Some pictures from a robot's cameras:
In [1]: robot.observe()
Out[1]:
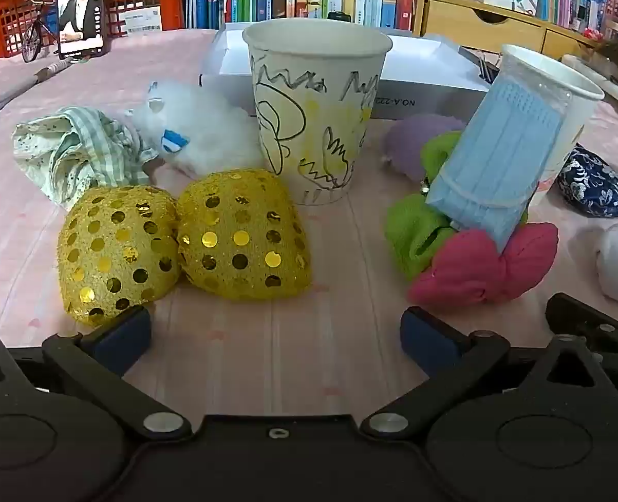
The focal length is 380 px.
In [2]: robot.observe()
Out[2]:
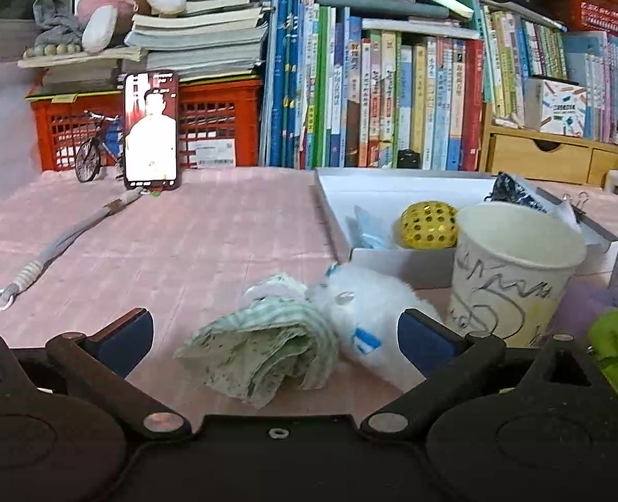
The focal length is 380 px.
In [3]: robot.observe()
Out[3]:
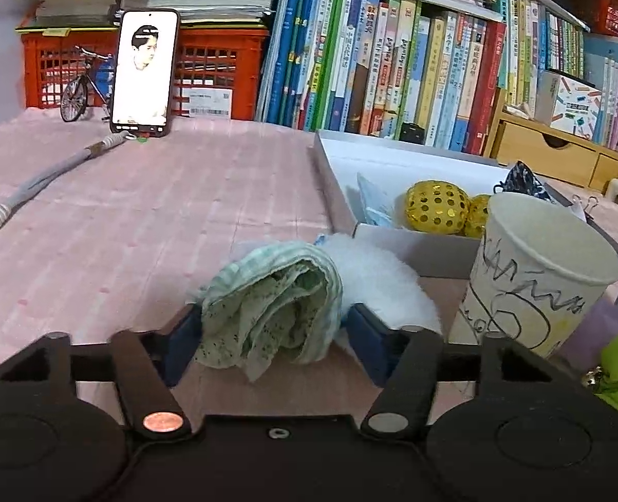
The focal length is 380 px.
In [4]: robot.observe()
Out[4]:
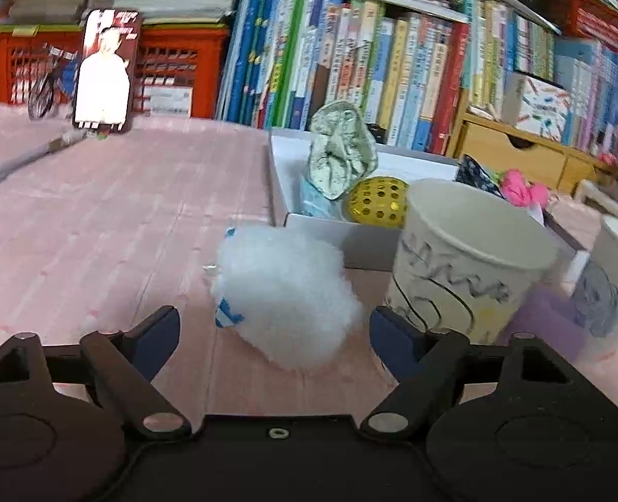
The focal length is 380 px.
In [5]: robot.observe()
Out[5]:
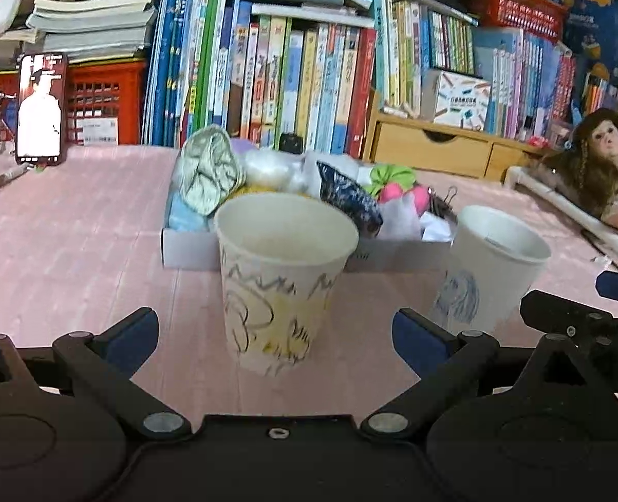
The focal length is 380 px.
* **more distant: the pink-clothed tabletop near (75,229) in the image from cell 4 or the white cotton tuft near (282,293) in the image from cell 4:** the pink-clothed tabletop
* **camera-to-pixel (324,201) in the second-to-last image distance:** 301 mm
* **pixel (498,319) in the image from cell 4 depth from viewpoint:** 145 mm
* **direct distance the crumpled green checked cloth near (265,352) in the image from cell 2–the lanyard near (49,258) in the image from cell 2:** 248 mm
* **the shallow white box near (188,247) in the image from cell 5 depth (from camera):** 281 mm
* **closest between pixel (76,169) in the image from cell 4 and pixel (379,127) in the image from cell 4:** pixel (76,169) in the image from cell 4
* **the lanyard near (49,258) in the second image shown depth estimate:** 284 mm
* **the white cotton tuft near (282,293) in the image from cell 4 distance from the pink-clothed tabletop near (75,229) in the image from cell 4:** 170 mm
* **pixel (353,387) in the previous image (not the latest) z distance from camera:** 177 mm
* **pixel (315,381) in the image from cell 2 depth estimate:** 177 mm
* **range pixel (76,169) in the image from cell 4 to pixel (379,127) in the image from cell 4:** 458 mm
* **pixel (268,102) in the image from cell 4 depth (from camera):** 523 mm
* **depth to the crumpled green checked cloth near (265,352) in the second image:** 158 mm
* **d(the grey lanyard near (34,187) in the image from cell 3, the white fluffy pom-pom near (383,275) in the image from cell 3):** 286 mm
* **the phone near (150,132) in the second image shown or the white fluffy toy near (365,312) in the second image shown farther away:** the phone
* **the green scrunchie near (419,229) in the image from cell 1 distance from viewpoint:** 156 mm
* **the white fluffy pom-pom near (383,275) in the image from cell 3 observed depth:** 162 mm
